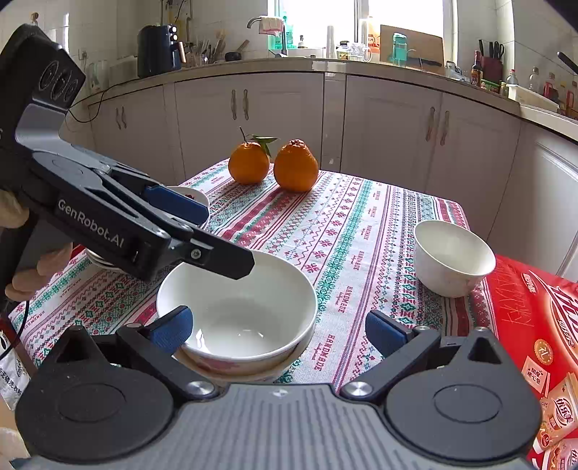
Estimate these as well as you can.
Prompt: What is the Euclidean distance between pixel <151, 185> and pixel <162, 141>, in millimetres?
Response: About 1388 millimetres.

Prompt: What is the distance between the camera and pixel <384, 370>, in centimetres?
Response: About 6.6 centimetres.

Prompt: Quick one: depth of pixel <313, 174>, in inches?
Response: About 18.2 inches.

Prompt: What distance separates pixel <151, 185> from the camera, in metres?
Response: About 0.193 metres.

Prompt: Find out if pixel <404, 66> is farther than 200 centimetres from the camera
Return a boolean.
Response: False

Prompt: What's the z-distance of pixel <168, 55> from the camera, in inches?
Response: About 42.5 inches.

